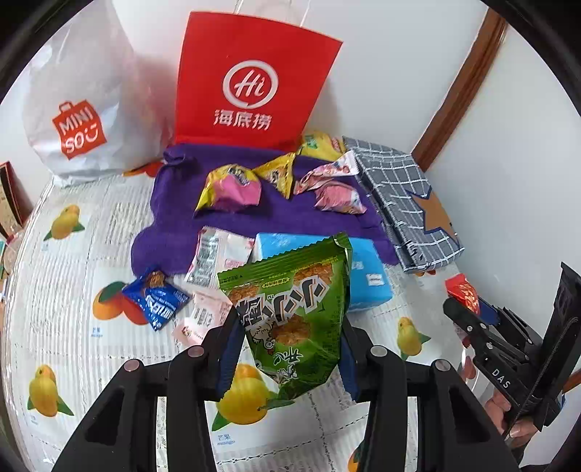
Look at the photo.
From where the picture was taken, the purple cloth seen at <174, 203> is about 26 cm away.
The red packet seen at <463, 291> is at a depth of 16 cm.
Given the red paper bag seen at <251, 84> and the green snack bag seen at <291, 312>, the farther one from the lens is the red paper bag.
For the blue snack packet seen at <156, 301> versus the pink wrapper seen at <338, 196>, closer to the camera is the blue snack packet.
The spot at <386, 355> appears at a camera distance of 7 cm.
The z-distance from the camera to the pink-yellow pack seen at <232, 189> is 25 cm.
